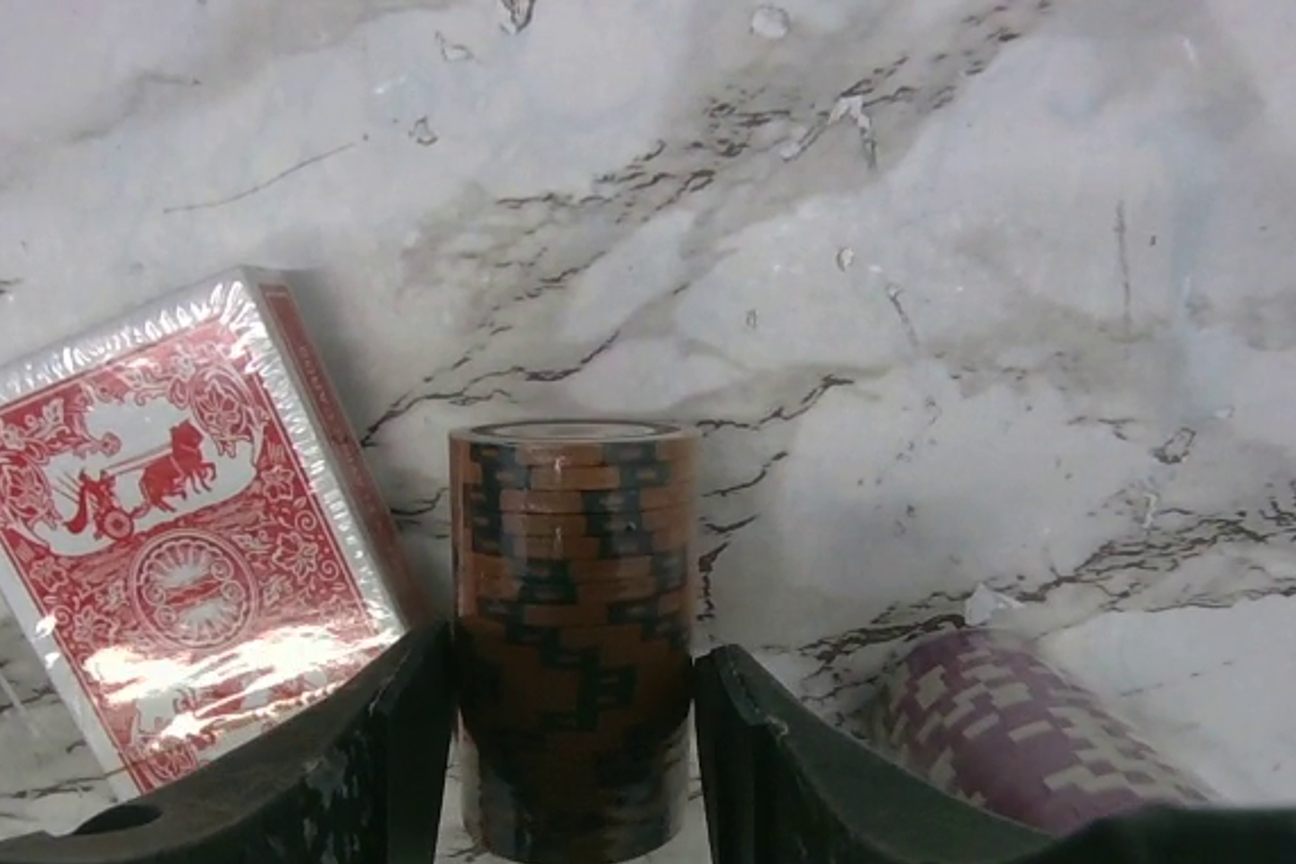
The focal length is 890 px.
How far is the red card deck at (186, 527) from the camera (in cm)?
15.7
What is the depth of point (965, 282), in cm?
15.4
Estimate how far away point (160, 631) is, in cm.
15.4
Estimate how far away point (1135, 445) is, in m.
0.16
